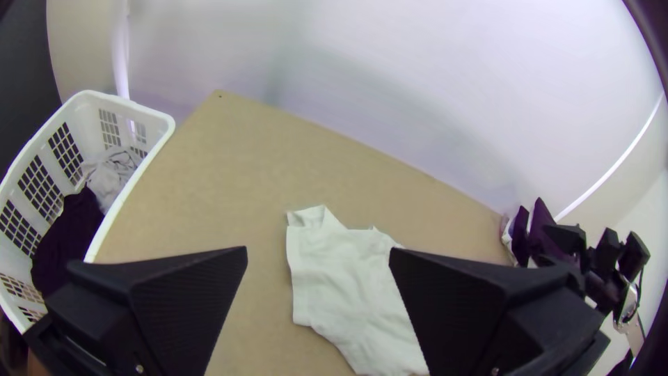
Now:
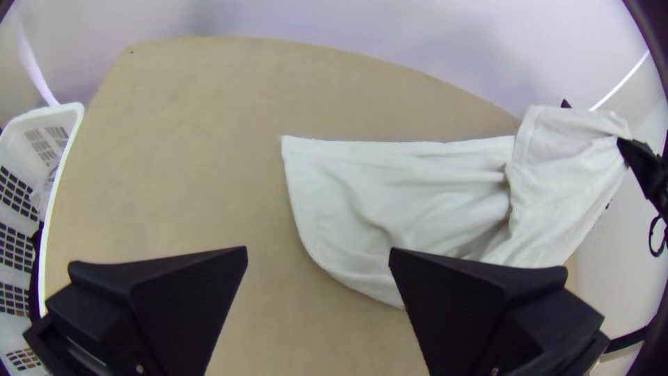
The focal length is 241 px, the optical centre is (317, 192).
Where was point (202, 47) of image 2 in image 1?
[272, 115]
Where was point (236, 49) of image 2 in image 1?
[296, 126]
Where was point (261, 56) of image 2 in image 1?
[312, 137]
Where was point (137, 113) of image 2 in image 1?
[223, 148]
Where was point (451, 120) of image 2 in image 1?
[433, 208]
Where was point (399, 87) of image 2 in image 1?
[399, 179]
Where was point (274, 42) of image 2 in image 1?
[322, 129]
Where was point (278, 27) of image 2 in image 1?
[325, 115]
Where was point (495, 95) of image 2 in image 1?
[481, 193]
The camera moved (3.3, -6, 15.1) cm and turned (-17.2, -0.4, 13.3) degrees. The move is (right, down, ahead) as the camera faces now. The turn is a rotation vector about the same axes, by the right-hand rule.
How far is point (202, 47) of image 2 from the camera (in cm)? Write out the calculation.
Same point in image 1: (272, 115)
Lens distortion: too large to triangulate
Estimated depth: about 30.6 cm
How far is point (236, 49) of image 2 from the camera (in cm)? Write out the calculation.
Same point in image 1: (296, 126)
Lens distortion: too large to triangulate
Estimated depth: about 31.6 cm
